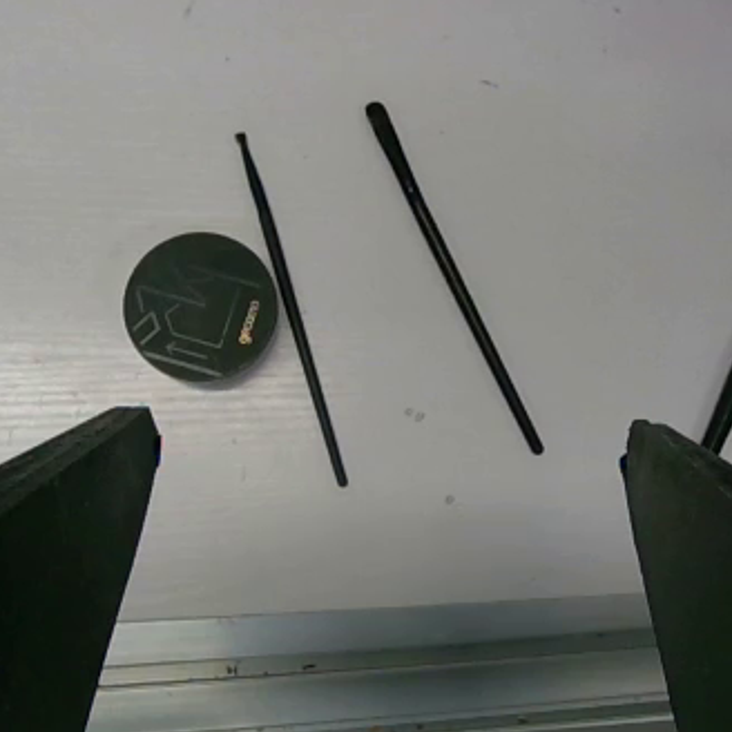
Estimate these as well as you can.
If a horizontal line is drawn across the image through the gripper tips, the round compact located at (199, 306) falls above it.
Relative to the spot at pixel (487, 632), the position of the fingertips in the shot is higher.
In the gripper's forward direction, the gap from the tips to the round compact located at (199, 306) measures 6.0 inches.
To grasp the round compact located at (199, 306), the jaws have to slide left.
